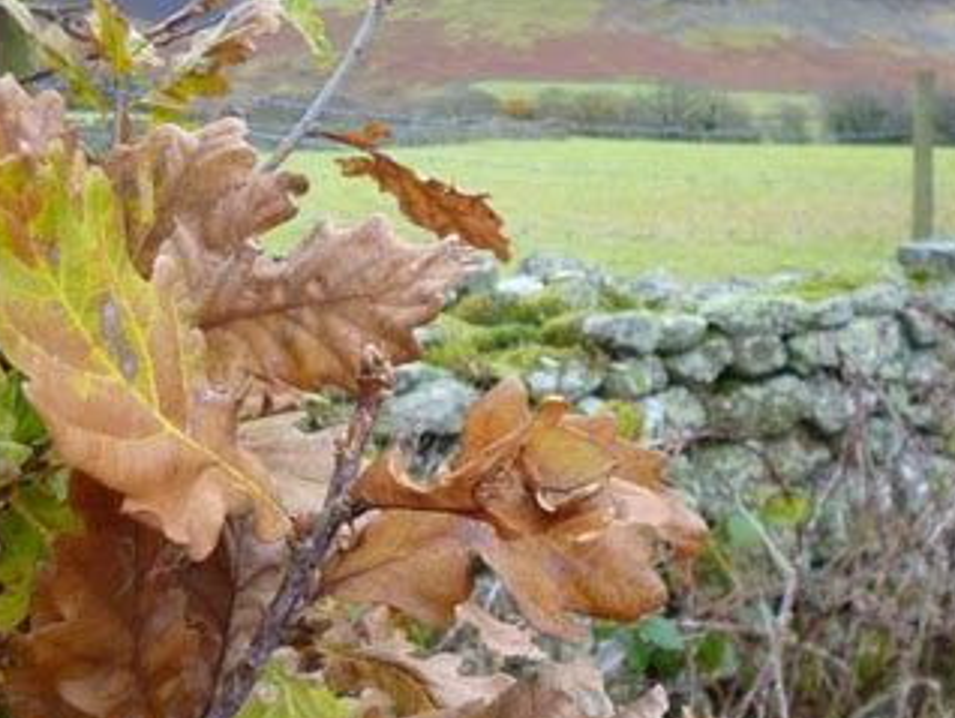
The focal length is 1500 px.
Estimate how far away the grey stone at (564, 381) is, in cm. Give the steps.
Endpoints: (527, 370), (601, 385)
True span ≈ 16.6 cm
Apparent span = sqrt((601 - 527)^2 + (385 - 370)^2) = 76 px
Depth = focal length * true span / apparent span = 1500 * 16.6 / 76 = 327.6 cm
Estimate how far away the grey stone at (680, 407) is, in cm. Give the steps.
Endpoints: (647, 414), (705, 414)
True span ≈ 13.8 cm
Apparent span = 705 - 647 = 58 px
Depth = focal length * true span / apparent span = 1500 * 13.8 / 58 = 356.9 cm
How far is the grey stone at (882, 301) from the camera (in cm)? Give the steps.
Endpoints: (849, 297), (909, 295)
True span ≈ 16.6 cm
Apparent span = sqrt((909 - 849)^2 + (297 - 295)^2) = 60 px
Depth = focal length * true span / apparent span = 1500 * 16.6 / 60 = 415.0 cm
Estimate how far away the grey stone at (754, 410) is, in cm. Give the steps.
Endpoints: (709, 418), (812, 398)
True span ≈ 26.2 cm
Apparent span = sqrt((812 - 709)^2 + (418 - 398)^2) = 105 px
Depth = focal length * true span / apparent span = 1500 * 26.2 / 105 = 374.3 cm
